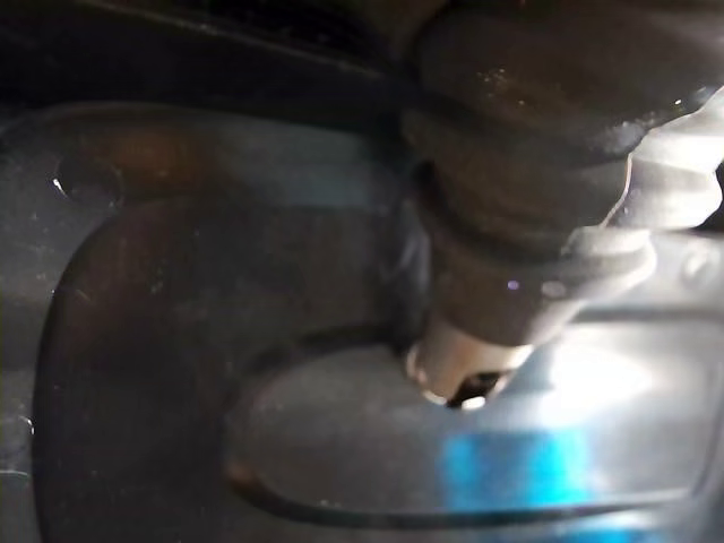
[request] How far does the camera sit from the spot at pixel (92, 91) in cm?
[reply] Maybe 7.2cm.
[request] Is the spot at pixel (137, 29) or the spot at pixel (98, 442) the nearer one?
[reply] Closer: the spot at pixel (137, 29)
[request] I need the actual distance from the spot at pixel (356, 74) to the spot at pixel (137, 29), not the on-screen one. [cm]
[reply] That's roughly 4.1cm.
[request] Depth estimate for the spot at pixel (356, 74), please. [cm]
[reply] It's 6.6cm away.
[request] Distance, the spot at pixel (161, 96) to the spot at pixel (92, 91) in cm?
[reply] Roughly 1.4cm in a straight line.
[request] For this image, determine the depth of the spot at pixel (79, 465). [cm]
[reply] 8.0cm or so.
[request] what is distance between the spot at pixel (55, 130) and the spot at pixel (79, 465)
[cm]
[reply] They're about 7.8cm apart.
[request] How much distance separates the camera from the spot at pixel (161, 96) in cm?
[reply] Roughly 7.4cm.
